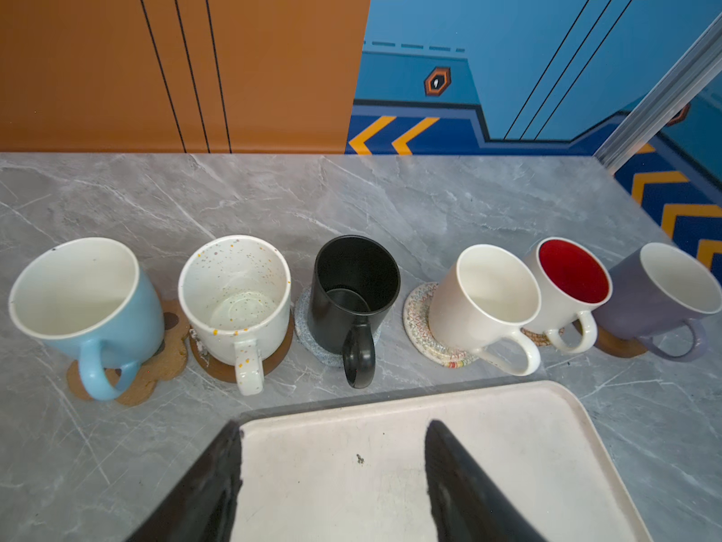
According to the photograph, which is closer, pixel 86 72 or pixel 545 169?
pixel 86 72

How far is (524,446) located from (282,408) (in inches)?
9.88

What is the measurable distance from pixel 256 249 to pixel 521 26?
50.0 cm

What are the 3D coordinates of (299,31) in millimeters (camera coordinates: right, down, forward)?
(-84, -300, 395)

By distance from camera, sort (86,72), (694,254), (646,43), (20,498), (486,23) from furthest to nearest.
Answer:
(694,254), (646,43), (486,23), (86,72), (20,498)

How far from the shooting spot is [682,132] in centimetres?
61.3

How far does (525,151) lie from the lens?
2.189 ft

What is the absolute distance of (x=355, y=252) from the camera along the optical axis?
1.047 feet

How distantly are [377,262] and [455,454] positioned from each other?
0.797ft

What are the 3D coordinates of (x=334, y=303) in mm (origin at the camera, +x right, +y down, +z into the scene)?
(-24, 26, 258)

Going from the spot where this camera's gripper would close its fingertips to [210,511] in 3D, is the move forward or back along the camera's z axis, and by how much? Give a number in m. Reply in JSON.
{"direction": "back", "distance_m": 0.025}

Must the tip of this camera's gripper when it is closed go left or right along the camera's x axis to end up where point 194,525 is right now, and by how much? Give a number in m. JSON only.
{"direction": "left", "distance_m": 0.026}

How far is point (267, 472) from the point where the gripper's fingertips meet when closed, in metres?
0.223

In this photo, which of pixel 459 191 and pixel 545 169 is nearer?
pixel 459 191

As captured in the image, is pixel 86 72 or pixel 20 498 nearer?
pixel 20 498

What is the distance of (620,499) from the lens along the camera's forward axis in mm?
321

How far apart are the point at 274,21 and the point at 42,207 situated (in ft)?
1.234

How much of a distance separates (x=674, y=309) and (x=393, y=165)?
0.395 meters

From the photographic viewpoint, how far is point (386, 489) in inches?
11.14

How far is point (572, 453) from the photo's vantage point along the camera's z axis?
33.8 cm

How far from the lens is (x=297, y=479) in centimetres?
27.0

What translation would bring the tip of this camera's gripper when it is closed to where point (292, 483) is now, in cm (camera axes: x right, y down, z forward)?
(-5.2, 12.6, 17.3)

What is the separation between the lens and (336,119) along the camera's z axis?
1.663ft

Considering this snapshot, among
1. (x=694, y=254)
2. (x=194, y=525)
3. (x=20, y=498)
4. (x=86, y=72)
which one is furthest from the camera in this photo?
(x=694, y=254)

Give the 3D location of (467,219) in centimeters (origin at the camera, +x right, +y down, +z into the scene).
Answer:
(16.8, -7.8, 50.4)

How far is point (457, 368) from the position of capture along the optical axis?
0.365m

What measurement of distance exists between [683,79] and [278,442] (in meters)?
0.849
